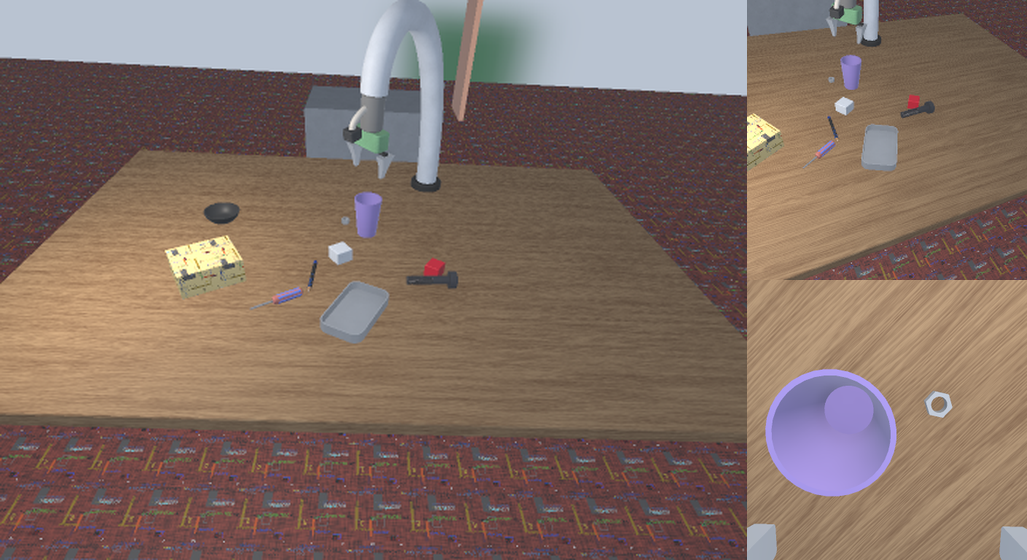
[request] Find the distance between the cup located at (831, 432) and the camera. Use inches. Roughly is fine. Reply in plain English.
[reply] In this image, the depth of the cup located at (831, 432) is roughly 9 in.
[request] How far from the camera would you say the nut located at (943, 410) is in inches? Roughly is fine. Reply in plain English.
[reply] The z-distance from the camera to the nut located at (943, 410) is 9 in.
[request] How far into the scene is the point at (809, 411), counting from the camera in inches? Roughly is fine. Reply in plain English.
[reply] The estimated depth of the point at (809, 411) from the camera is 8 in.
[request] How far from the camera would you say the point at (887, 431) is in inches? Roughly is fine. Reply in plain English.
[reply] The point at (887, 431) has a depth from the camera of 6 in.
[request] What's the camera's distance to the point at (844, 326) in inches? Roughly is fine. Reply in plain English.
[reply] Measured from the camera, the point at (844, 326) is 9 in away.
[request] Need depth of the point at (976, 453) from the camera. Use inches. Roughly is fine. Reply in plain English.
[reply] Judging by eye, the point at (976, 453) is 10 in from the camera.
